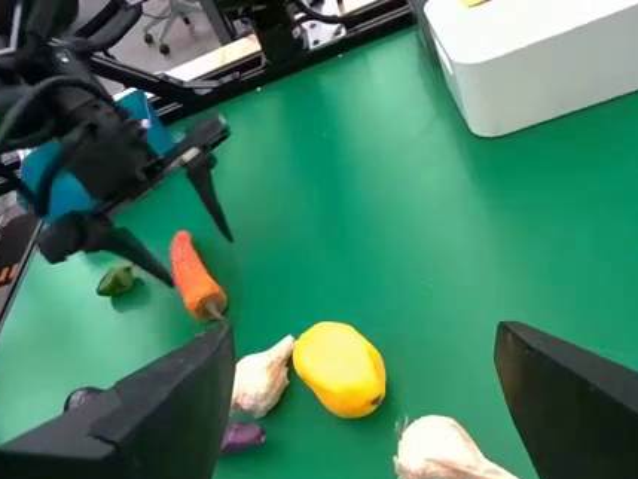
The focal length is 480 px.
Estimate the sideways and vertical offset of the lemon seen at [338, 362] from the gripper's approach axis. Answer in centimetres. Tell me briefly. Move 0.5 centimetres right and 10.3 centimetres down.
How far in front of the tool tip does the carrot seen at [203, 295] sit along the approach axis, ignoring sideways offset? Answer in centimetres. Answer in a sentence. The remaining forward travel before the fingers are even with the carrot seen at [203, 295] is 26.7 centimetres.
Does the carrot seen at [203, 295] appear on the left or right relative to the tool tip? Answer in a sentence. To grasp the carrot seen at [203, 295], the jaws have to slide left.
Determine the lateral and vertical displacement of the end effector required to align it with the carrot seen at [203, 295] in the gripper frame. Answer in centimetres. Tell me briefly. Shift 10.1 centimetres left and 10.7 centimetres down.
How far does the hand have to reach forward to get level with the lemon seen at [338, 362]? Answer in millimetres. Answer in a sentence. The along-axis distance from the fingertips to the lemon seen at [338, 362] works out to 159 millimetres.
